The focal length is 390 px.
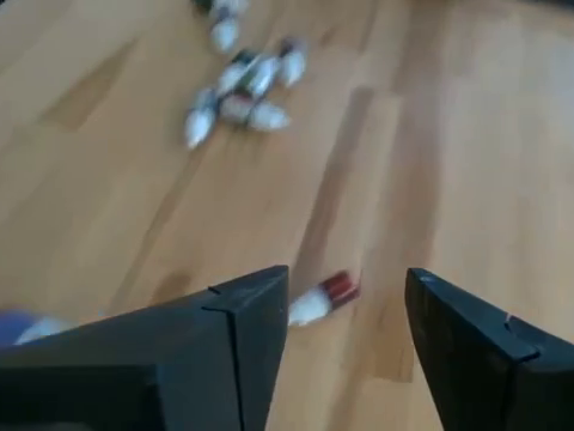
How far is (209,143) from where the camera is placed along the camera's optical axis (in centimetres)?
29.4

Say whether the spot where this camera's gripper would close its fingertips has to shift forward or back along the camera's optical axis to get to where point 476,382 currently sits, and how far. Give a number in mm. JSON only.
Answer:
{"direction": "back", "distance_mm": 41}

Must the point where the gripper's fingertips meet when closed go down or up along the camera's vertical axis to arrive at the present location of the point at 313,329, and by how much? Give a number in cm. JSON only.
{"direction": "down", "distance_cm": 4.9}

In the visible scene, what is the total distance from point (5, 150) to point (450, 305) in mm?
311

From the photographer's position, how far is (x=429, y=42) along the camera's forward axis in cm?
37.0

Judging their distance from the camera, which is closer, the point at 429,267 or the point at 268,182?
the point at 429,267

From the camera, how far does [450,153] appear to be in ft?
0.993

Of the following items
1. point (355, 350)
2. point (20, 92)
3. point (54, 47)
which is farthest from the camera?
point (54, 47)

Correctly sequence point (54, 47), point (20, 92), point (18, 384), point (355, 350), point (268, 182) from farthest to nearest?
point (54, 47) > point (20, 92) > point (268, 182) > point (355, 350) > point (18, 384)

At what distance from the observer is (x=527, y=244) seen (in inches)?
10.46

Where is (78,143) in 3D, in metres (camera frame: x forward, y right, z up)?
(0.287, -0.148, 0.052)

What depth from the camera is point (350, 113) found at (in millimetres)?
318

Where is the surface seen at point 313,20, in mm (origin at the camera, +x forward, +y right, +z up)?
(374, 27, 188)

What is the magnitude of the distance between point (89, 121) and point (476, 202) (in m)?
0.294

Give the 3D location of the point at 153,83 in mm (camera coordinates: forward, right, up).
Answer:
(320, -106, 106)

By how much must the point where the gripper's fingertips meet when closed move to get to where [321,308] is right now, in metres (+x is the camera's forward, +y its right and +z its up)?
(0.113, 0.001, -0.034)

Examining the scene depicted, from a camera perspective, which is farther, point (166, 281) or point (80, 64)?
point (80, 64)

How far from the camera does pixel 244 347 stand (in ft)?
0.223

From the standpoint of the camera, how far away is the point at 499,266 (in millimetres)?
256

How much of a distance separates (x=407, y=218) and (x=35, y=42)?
332 mm

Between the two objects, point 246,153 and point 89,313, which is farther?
point 246,153

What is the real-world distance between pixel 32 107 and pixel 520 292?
14.63 inches

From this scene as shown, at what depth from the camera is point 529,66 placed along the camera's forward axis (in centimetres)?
36.3

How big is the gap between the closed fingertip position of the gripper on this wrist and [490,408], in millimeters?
50

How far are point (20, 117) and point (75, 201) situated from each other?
3.47 inches

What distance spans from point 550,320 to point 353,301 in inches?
5.15

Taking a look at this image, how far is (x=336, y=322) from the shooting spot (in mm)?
233
